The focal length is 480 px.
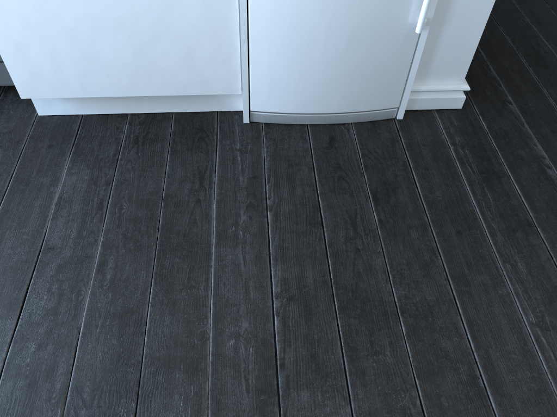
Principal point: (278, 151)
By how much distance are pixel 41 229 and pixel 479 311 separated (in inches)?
52.3

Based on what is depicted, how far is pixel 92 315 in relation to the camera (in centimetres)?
130

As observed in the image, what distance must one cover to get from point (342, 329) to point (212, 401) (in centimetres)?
38

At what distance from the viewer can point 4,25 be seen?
1484mm

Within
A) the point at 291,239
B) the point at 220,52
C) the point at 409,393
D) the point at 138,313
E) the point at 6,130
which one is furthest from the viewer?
the point at 6,130

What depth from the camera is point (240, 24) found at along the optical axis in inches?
60.2

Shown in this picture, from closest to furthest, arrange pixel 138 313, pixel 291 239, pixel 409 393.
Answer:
pixel 409 393
pixel 138 313
pixel 291 239

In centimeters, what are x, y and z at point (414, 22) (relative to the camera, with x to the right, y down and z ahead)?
(44, -42, 157)

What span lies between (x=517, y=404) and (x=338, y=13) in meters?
1.18

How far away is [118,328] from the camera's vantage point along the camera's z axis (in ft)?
4.21

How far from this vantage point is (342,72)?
65.8 inches

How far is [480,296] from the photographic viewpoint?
138 centimetres

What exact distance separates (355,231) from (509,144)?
0.75 m

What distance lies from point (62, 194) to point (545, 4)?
2513 millimetres

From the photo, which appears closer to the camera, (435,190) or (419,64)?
(435,190)

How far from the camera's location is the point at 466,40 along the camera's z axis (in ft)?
5.66

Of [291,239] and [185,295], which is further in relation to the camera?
[291,239]

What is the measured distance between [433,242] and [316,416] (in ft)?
2.08

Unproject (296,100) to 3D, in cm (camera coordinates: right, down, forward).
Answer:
(7, -19, 176)

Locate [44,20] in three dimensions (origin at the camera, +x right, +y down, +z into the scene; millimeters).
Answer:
(-723, -404, 1480)

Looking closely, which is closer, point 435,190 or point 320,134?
point 435,190

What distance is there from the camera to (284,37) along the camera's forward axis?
1.56m

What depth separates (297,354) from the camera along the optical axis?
4.11 ft
